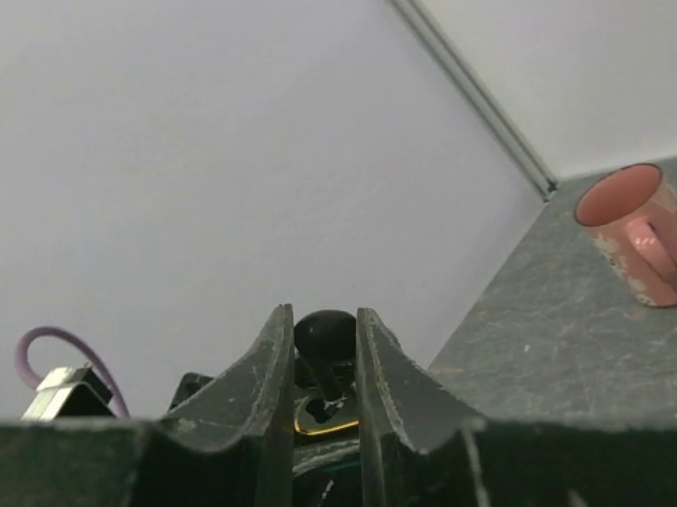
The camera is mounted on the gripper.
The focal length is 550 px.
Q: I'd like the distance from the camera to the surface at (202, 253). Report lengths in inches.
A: 27.7 inches
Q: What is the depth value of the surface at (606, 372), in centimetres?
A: 52.0 centimetres
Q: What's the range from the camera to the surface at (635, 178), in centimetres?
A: 51.8 centimetres
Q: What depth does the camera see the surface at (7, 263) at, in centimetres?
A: 61.1 centimetres
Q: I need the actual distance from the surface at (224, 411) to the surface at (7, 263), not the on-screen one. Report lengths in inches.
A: 25.2 inches
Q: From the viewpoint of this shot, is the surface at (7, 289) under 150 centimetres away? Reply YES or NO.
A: YES
